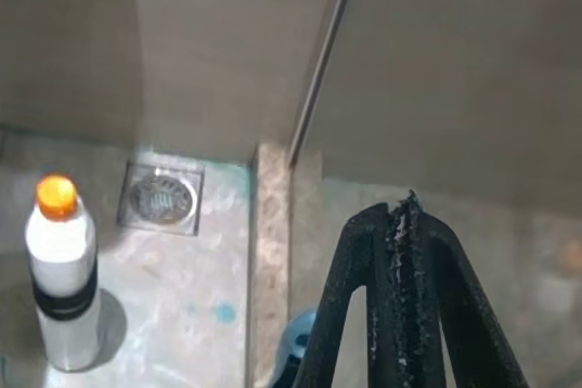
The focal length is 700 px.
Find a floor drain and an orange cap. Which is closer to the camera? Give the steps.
Floor drain: pixel (157, 206), depth ≈ 89.3 cm
Orange cap: pixel (56, 195), depth ≈ 56.6 cm
Compare the depths: 56.6 < 89.3
Answer: orange cap
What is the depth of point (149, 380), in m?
0.77
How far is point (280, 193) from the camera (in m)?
0.90
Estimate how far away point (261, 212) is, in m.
0.89
